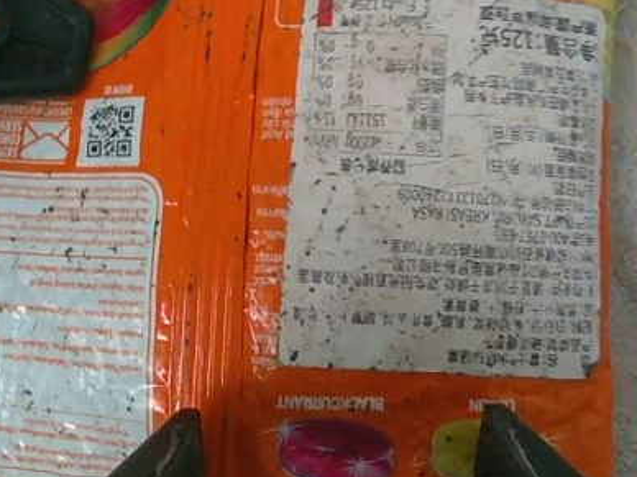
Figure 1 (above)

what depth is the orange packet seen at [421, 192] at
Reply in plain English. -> Depth: 3.8 inches.
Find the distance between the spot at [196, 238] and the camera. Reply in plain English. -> Approximately 4.1 inches.
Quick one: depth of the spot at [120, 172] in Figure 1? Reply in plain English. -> Close to 4.3 inches.
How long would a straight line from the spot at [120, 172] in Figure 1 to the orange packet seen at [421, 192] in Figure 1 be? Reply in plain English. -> Somewhere around 2.0 inches.
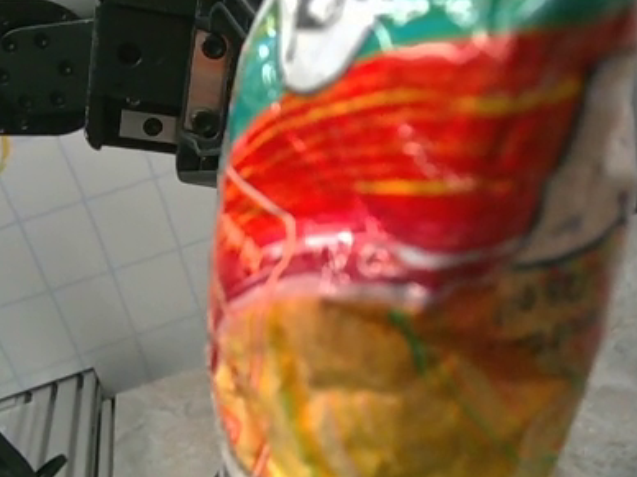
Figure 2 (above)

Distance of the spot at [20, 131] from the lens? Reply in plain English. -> Close to 10.7 inches.
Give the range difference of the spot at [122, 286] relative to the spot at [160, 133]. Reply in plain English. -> By about 21.1 inches.
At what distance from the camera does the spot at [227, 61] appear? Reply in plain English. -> It's about 6.9 inches away.
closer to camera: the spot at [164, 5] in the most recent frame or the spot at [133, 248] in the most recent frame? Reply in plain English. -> It looks like the spot at [164, 5] in the most recent frame is nearer.
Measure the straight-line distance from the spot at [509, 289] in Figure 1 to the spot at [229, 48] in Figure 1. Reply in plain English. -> ~2.3 inches
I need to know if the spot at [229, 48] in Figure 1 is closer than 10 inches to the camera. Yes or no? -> yes
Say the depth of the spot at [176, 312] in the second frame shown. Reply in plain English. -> 30.2 inches.
